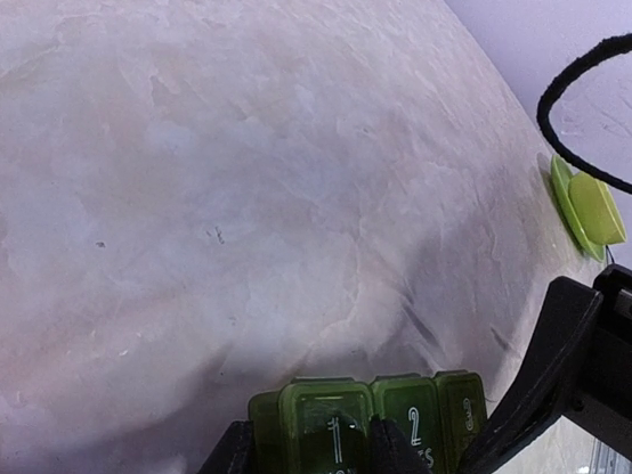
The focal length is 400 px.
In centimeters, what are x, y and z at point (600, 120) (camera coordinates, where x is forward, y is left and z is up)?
(51.1, -45.3, 18.5)

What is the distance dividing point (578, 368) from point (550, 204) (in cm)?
31.5

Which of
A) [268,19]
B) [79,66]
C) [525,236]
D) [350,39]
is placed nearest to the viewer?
[79,66]

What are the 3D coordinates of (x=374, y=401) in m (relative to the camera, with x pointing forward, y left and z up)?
(0.103, -0.016, -0.045)

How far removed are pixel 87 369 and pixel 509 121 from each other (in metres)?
0.462

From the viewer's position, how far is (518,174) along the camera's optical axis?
1.135 ft

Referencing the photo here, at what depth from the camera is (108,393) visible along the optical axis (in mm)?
83

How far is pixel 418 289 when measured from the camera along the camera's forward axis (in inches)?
6.82

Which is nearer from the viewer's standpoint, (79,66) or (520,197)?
(79,66)

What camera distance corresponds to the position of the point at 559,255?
34.1 centimetres

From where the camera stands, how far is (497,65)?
1.899ft

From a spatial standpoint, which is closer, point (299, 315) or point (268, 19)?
point (299, 315)

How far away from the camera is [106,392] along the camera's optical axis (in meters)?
0.083

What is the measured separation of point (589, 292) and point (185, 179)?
0.467ft

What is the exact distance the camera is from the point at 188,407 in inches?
3.71

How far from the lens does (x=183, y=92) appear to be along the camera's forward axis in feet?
0.442

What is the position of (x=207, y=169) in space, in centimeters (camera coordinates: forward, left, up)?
(12.8, 3.6, 2.2)

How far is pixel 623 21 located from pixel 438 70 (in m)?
0.415

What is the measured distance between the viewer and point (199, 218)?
11.9cm

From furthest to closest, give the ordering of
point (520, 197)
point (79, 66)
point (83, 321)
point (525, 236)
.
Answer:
point (520, 197), point (525, 236), point (79, 66), point (83, 321)

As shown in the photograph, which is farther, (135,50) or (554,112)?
(554,112)

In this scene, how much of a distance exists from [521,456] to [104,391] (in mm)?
207

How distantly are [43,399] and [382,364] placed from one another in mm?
112
